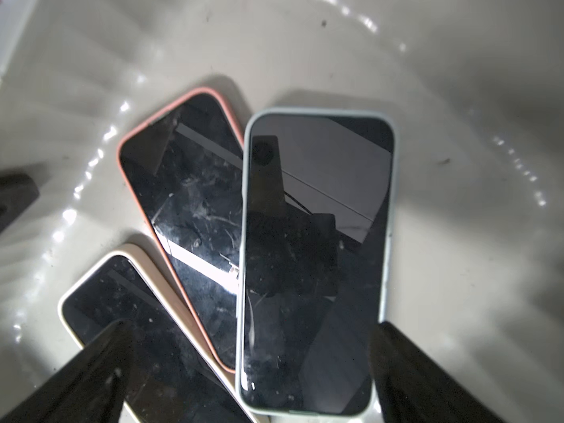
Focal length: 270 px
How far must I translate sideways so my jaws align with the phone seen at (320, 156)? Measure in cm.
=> right by 3.0
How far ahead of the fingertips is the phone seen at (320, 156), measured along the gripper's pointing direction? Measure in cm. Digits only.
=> 5.8
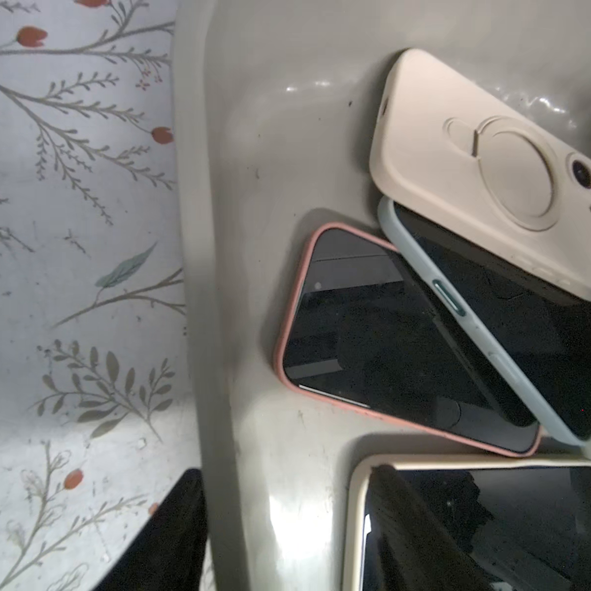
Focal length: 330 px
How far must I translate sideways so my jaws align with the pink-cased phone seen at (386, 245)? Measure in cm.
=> right by 4.6
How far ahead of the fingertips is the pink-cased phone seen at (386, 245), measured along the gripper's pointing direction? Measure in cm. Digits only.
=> 8.4
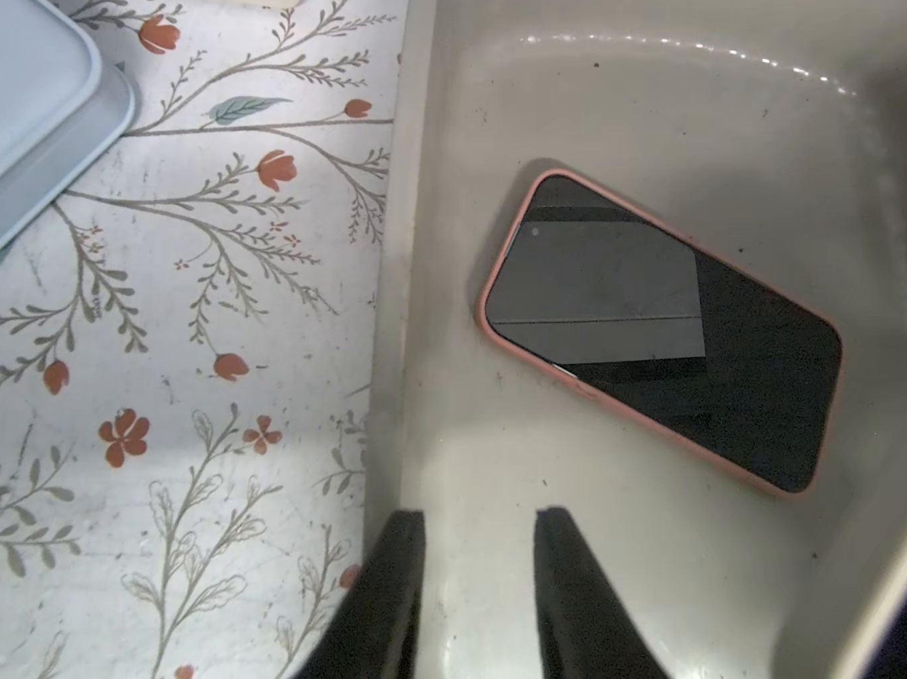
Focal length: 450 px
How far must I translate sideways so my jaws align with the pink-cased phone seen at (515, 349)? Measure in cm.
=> right by 1.6
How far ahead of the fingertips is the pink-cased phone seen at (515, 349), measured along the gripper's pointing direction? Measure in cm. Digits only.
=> 7.7
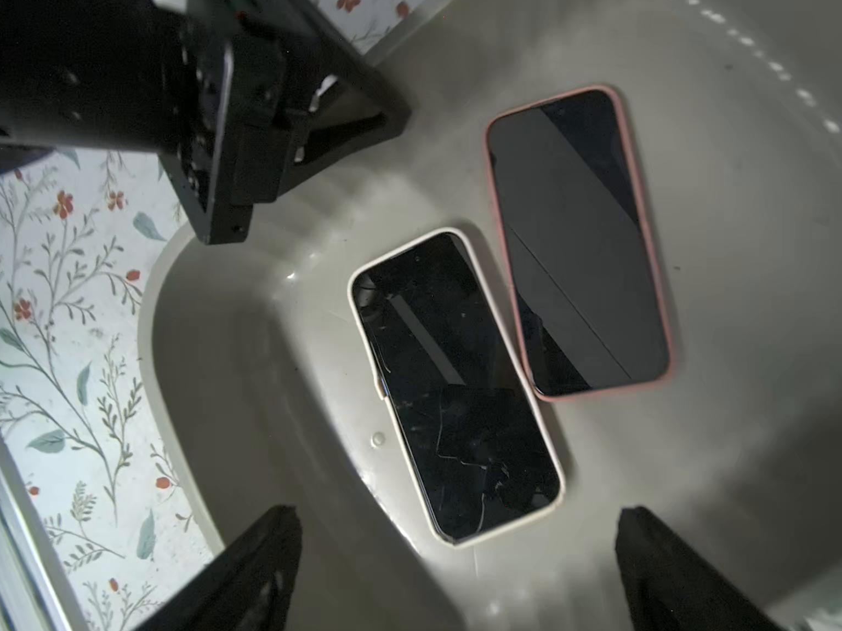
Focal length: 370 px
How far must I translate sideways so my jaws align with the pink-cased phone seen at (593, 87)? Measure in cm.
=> right by 6.9
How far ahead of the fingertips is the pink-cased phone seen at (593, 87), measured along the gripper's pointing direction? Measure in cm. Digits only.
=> 16.6
